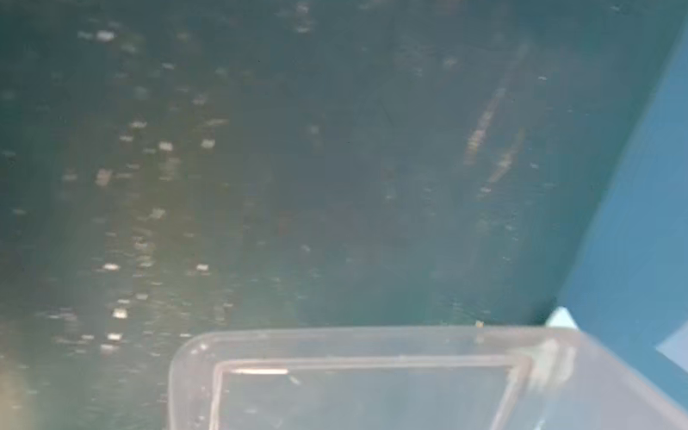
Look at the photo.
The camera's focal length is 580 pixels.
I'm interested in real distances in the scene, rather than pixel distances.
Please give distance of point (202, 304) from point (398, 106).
98mm
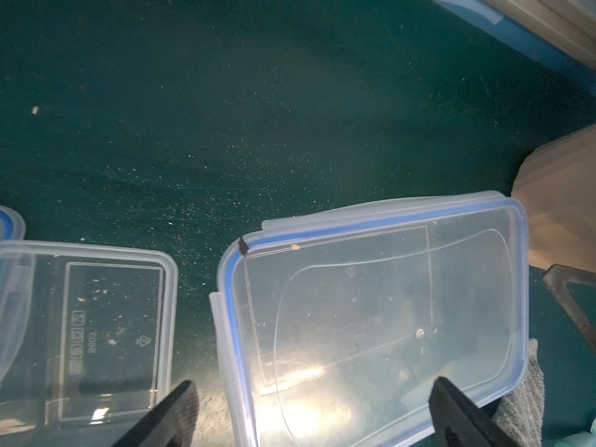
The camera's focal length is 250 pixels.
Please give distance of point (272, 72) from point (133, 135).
114mm
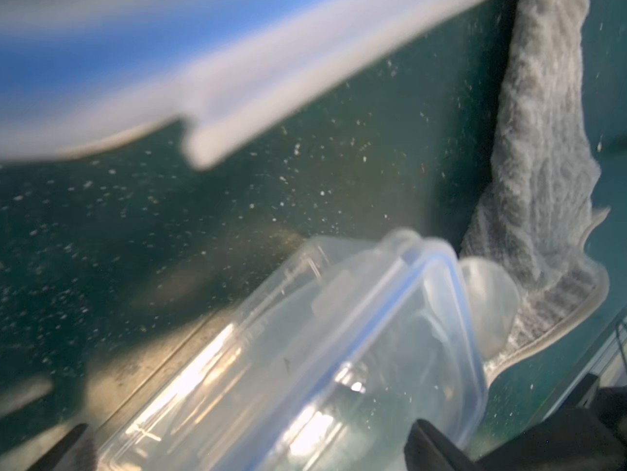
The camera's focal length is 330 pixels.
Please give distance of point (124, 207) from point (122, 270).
19mm
